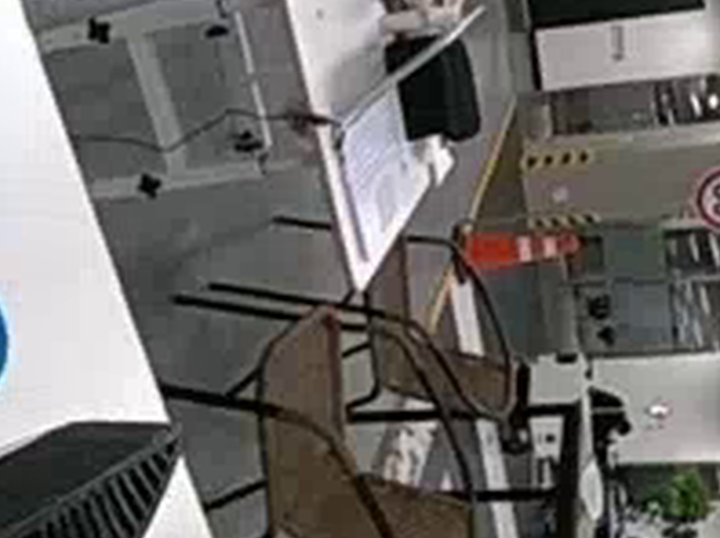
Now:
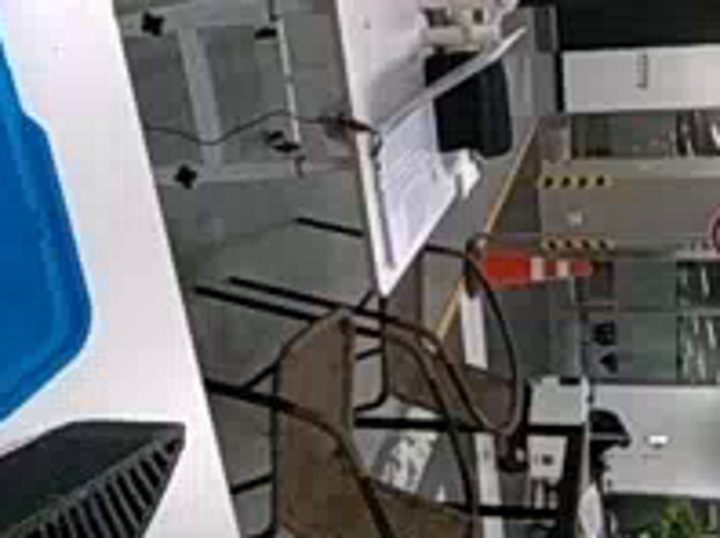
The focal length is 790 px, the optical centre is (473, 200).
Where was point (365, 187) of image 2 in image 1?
[331, 181]
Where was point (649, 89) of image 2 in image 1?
[624, 60]
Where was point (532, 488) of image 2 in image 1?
[539, 468]
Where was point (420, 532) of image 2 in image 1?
[418, 525]
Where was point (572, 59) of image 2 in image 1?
[546, 37]
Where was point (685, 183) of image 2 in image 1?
[667, 152]
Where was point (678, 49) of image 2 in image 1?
[650, 18]
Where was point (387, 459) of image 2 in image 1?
[388, 452]
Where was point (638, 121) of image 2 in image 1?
[616, 94]
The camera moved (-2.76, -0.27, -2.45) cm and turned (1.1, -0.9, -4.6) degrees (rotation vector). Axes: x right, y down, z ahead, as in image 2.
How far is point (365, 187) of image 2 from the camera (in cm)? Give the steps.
In image 1: (331, 181)
Lens distortion: small
Without the rotation = (331, 181) rotated by (-1.1, 0.9, 4.6) degrees = (345, 185)
Disparity in x = 345 − 365 = -20 px
Pixels from centre = 345 − 473 = -128 px
Depth = (focal length × move right − pixels from centre × move ahead) ÷ disparity = (790 × (-2.76) − (-128) × (-2.45)) ÷ (-20) = (-2180.4 − 313.6) ÷ (-20) = -2494 ÷ (-20) = 124.7 cm
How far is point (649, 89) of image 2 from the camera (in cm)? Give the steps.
In image 1: (624, 60)
Lens distortion: small
Without the rotation = (624, 60) rotated by (-1.1, 0.9, 4.6) degrees = (647, 88)
Disparity in x = 647 − 649 = -2 px, too small to triangulate
Depth ≈ 1000.1 cm
